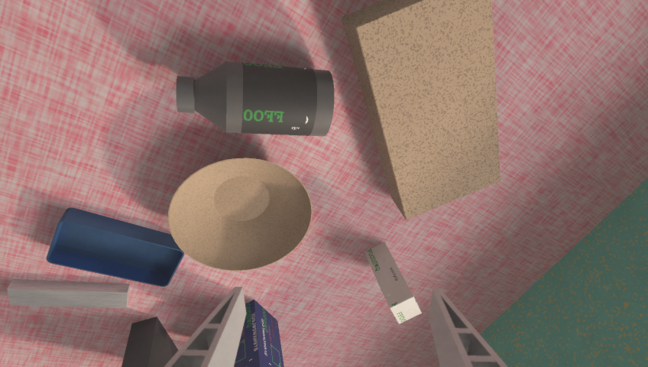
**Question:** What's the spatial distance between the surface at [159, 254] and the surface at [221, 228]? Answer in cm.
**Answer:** 8.3cm

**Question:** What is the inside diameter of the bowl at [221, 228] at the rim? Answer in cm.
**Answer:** 14.2cm

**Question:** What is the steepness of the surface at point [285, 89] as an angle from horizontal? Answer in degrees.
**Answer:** 39 deg

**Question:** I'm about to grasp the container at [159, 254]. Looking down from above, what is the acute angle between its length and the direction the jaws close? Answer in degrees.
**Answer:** 32 deg

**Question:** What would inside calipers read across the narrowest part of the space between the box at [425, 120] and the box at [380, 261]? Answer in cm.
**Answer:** 7.2cm

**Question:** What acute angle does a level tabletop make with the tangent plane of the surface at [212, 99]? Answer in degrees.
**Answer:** 36 deg

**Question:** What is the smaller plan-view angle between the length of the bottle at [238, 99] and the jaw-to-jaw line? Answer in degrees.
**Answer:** 10 deg

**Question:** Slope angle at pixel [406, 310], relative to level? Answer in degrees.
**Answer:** 0 deg

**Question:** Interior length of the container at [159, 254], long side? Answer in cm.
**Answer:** 11.9cm

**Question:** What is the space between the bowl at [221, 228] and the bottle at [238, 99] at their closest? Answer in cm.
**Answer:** 2.4cm

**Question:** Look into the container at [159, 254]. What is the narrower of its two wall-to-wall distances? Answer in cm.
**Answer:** 5.6cm

